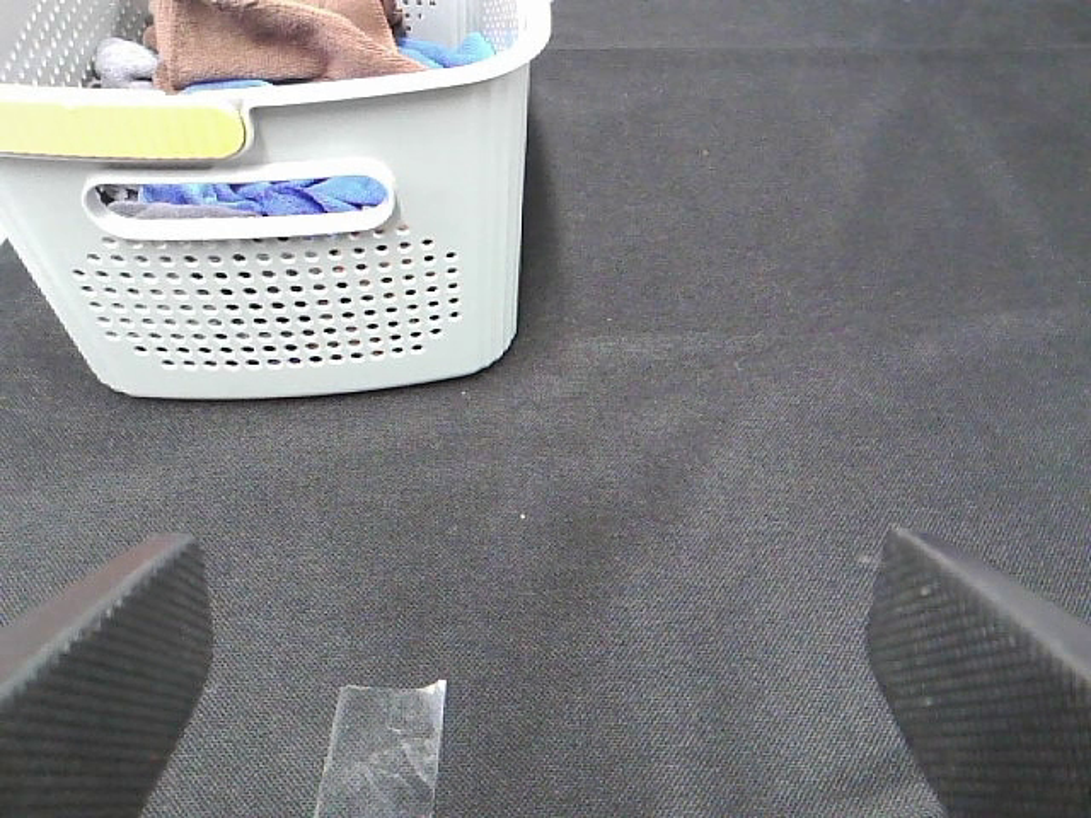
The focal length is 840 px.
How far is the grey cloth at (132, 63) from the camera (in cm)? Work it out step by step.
Actual span ≈ 3.4 cm
Edges: (94, 63), (155, 63)
Apparent span = 155 - 94 = 61 px
Depth = focal length × actual span / apparent span = 840 × 3.4 / 61 = 46.8 cm
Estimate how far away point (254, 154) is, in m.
0.315
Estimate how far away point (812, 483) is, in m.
0.409
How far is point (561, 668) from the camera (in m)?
0.348
